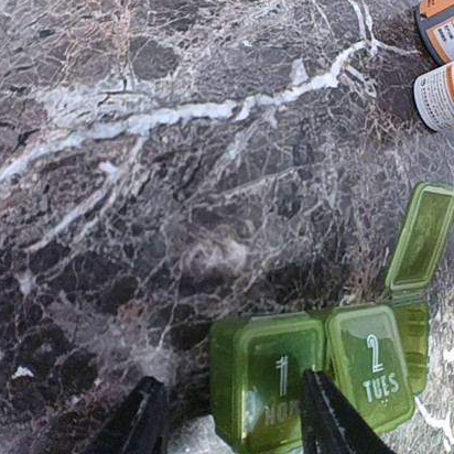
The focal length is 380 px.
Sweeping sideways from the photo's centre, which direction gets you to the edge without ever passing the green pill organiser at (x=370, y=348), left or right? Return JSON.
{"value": "left"}

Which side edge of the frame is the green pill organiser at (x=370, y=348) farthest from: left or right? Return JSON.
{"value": "left"}

